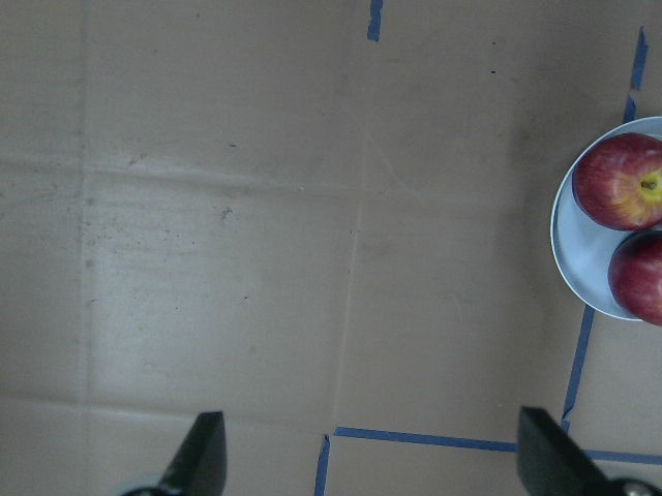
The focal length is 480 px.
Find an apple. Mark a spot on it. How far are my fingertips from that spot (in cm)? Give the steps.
Where the fingertips would meet: at (368, 421), depth ≈ 16.0 cm
Apple: at (617, 178), depth ≈ 37.3 cm
Ahead = object depth − fingertip depth = 37.3 − 16.0 = 21.3 cm
Right of the fingertips ≈ 20.9 cm
Down from the fingertips ≈ -11.2 cm
Distance = √(ahead² + right² + down²) = √(21.3² + 20.9² + (-11.2)²) = 31.9 cm
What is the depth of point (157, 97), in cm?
42.6
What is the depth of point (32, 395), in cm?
47.1
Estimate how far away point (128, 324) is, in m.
0.46
